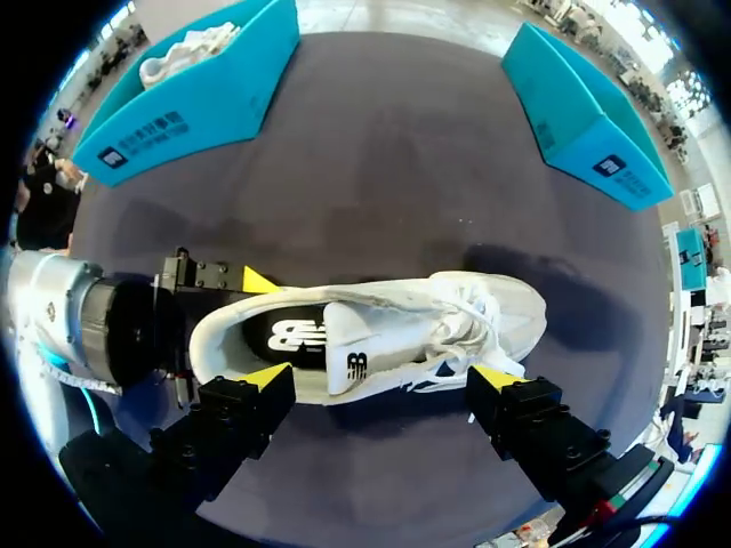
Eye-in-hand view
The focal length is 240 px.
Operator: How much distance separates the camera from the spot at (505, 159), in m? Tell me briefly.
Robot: I'd estimate 0.264 metres.
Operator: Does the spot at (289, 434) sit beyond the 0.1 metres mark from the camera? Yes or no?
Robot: yes
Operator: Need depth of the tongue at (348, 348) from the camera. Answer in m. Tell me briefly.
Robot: Maybe 0.117 metres.
